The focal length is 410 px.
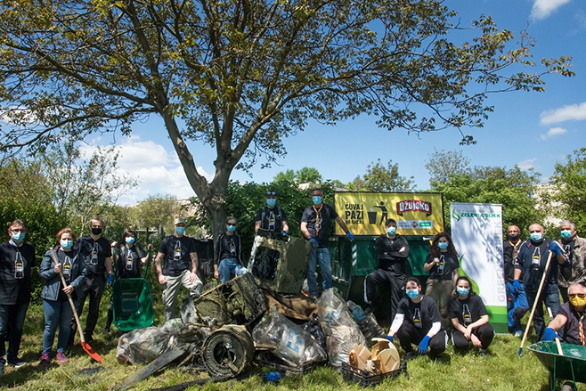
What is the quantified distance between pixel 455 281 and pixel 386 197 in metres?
2.19

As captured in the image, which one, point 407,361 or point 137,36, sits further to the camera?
point 137,36

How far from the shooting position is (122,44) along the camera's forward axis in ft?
27.8

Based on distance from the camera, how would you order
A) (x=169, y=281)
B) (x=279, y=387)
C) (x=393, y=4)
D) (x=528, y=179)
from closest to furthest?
(x=279, y=387) → (x=169, y=281) → (x=393, y=4) → (x=528, y=179)

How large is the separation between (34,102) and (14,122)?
57 centimetres

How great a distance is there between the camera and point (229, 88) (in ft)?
21.6

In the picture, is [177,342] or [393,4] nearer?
[177,342]

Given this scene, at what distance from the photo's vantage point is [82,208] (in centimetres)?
1464

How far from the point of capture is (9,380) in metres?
4.68

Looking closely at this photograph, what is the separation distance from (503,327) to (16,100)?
405 inches

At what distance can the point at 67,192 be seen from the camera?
14.4m

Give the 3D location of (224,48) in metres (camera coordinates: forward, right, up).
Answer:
(7.75, -1.28, 2.77)

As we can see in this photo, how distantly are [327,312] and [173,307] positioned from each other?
2738 millimetres

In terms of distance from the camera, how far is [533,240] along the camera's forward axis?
6.31 metres

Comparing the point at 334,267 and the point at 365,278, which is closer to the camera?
the point at 365,278

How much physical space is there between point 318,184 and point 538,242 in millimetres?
6026

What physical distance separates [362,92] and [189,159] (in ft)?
14.0

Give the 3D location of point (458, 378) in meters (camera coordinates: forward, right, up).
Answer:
(4.64, 1.85, -2.04)

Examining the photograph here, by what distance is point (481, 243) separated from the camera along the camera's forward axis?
6889 mm

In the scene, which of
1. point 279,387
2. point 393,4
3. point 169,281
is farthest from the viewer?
point 393,4

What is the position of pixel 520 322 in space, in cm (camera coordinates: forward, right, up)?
(706, 388, -217)

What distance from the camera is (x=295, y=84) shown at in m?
7.93

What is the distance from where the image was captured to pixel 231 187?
10569 millimetres
